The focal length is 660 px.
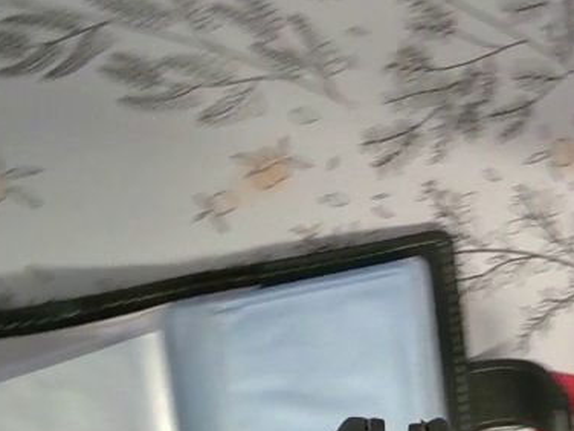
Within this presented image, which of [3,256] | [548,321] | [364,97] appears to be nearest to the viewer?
[3,256]

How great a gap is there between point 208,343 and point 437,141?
0.272 feet

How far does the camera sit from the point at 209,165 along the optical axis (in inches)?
6.57

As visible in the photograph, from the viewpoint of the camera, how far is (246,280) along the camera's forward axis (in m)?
0.171

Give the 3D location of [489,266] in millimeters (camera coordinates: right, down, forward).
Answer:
(61, 15, 193)

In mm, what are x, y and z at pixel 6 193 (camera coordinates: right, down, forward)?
(-60, -5, 154)

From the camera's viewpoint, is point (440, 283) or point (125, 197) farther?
point (440, 283)

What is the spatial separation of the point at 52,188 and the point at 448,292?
0.349 feet

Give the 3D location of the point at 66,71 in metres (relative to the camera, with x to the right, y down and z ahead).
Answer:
(-0.048, -0.032, 0.156)

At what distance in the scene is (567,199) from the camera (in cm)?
20.0

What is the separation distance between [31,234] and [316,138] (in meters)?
0.071

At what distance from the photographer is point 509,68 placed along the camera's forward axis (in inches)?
7.49

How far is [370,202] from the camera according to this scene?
0.180 meters

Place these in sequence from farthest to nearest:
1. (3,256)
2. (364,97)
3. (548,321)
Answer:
(548,321)
(364,97)
(3,256)

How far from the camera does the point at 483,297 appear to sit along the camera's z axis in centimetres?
19.3

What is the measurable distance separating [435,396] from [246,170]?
84 mm

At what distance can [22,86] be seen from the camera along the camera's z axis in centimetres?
15.4

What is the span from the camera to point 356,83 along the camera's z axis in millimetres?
176

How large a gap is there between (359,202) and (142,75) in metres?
0.063

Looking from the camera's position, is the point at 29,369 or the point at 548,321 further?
the point at 548,321

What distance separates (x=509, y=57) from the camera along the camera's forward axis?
19.0 cm

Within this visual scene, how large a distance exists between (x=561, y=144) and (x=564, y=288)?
0.046 m

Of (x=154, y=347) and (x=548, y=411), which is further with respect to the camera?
(x=548, y=411)
